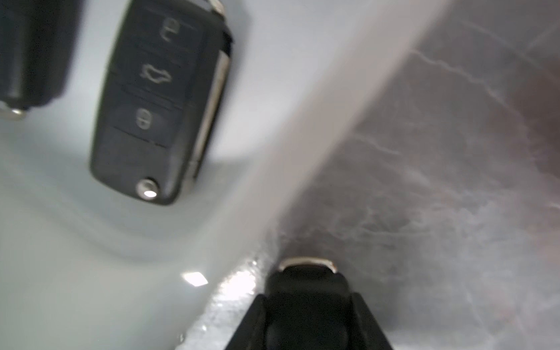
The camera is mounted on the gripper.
What depth would a depth sensor at the camera report for the spot at pixel column 249, row 338?
(A) 33 millimetres
(B) 144 millimetres
(C) 69 millimetres
(D) 16 millimetres
C
Can you tell how far the spot at pixel column 75, row 162 is from the camera?
(A) 921 millimetres
(B) 96 millimetres
(C) 433 millimetres
(D) 204 millimetres
B
Please report the distance between the lens and the table at pixel column 473, row 191.
(A) 83 millimetres
(B) 53 millimetres
(C) 130 millimetres
A
Identify the one closer to the camera: the spot at pixel column 170, row 18 or the spot at pixel column 76, row 213.
(A) the spot at pixel column 170, row 18
(B) the spot at pixel column 76, row 213
A
How far does the camera sit from the spot at pixel column 417, row 42?
(A) 57 millimetres
(B) 40 millimetres
(C) 80 millimetres
(D) 113 millimetres
C
distance from camera to the spot at pixel column 493, row 304?
(A) 86 millimetres
(B) 134 millimetres
A
I need the actual distance from the spot at pixel column 75, row 162 to the table at pixel column 473, row 191, not the on-screen one.
(A) 306 millimetres
(B) 158 millimetres
B
distance from camera to the spot at pixel column 473, row 93?
(A) 79 millimetres
(B) 345 millimetres
(C) 166 millimetres
A
